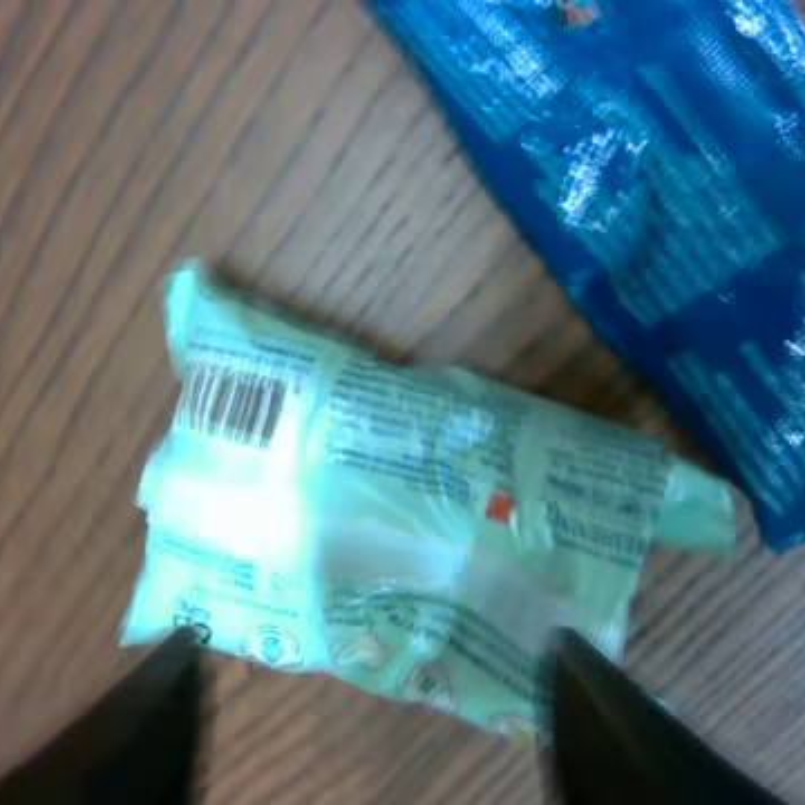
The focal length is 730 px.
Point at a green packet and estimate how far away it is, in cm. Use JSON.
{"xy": [405, 515], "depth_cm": 14.2}
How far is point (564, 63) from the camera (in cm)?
13.5
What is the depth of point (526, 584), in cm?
14.1
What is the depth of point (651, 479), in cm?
13.6
